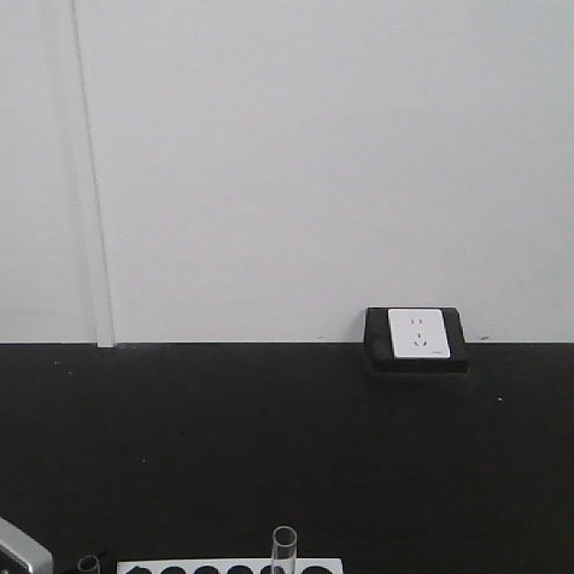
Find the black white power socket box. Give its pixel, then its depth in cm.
(397, 340), 92.5 cm
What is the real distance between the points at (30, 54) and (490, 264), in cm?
75.7
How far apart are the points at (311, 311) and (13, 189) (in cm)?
50.4
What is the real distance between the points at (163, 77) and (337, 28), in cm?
24.7
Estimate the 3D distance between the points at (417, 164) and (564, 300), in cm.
34.8
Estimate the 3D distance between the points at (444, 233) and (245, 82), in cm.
38.0
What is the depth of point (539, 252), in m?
0.940
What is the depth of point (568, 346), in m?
0.996
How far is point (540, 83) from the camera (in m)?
0.835
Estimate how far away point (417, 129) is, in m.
0.861
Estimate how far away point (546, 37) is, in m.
0.808
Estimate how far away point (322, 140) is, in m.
0.864
